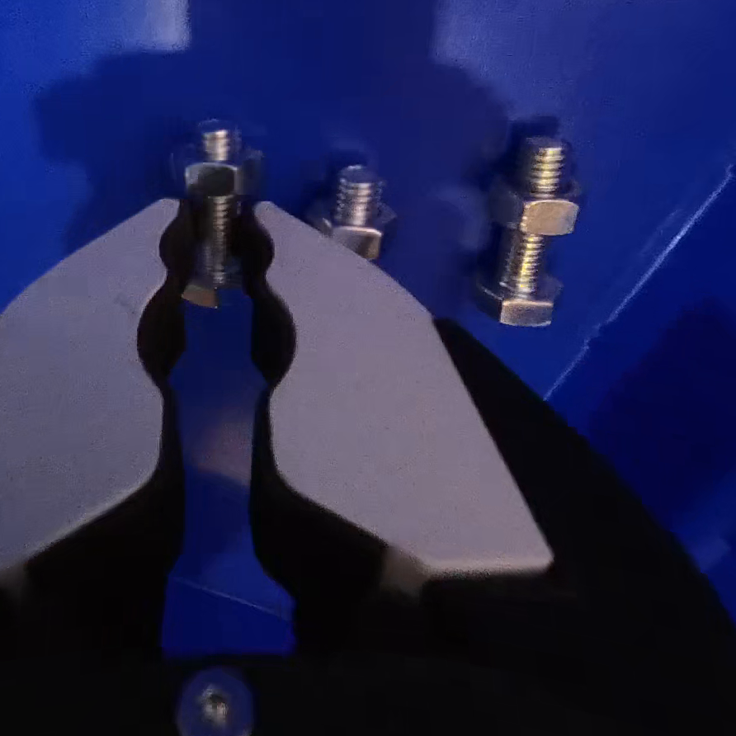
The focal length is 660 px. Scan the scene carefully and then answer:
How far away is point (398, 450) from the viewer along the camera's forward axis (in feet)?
0.27

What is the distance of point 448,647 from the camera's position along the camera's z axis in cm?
7.0

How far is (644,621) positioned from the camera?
7.2 cm

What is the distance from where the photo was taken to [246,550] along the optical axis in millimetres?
213

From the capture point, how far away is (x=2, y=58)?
0.378ft

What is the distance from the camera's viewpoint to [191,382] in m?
0.17
